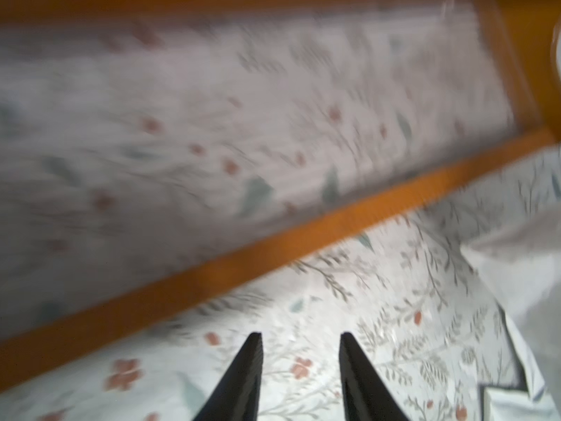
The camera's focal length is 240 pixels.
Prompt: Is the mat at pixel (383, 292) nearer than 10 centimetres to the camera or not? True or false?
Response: False.

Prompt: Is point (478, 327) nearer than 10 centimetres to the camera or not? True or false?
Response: False.

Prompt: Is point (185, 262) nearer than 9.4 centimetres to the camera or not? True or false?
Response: False.

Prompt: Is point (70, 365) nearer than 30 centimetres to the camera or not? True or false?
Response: True.

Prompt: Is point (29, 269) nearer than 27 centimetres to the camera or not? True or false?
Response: True.

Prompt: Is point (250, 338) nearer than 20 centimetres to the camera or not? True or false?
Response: True.

